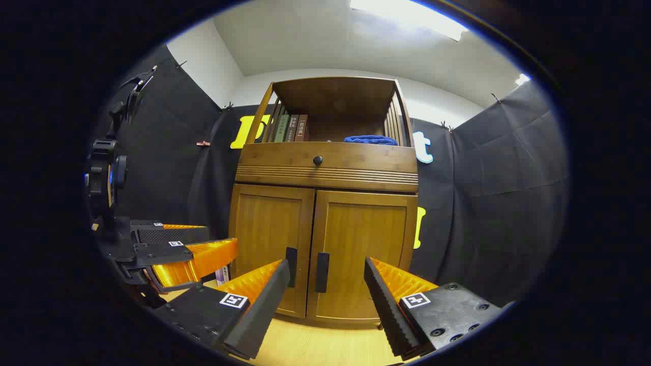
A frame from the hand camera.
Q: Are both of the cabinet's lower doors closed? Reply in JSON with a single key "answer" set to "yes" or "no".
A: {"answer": "yes"}
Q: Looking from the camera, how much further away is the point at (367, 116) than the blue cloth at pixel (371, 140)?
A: 13 inches
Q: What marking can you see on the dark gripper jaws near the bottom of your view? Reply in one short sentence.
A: They carry small square black-and-white markers.
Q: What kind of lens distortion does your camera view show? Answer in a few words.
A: Wide-angle fisheye distortion
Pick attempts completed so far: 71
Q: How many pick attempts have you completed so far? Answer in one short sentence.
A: I have completed 71 pick attempts so far.
